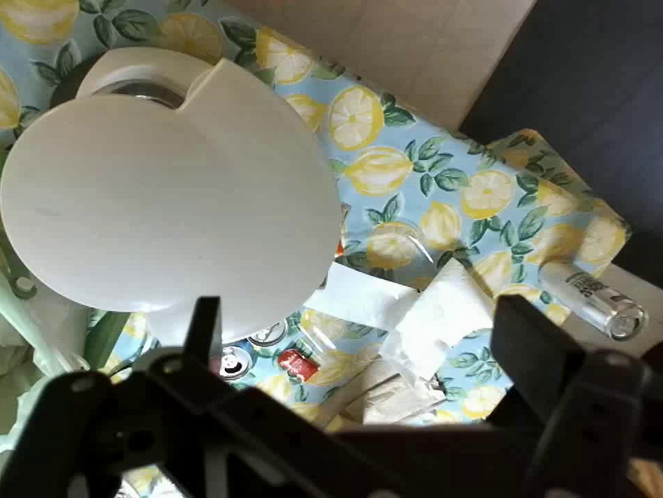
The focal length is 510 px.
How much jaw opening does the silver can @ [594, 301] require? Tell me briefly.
Close to 56 millimeters.
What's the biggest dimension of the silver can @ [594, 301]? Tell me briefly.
My estimate is 158 millimeters.
